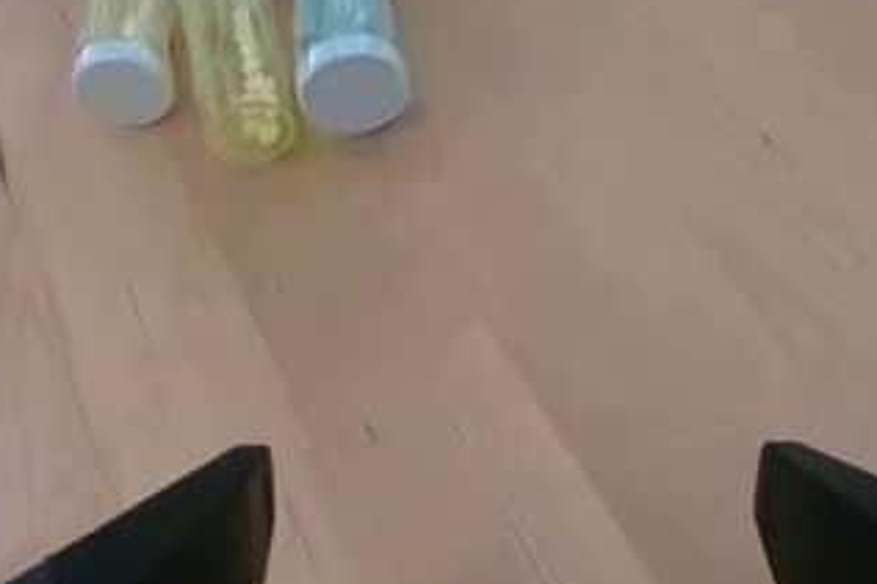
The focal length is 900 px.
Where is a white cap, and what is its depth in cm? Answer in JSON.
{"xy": [352, 78], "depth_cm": 21.5}
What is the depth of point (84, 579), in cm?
6.9
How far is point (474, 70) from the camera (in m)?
0.230
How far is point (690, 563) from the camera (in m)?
0.169
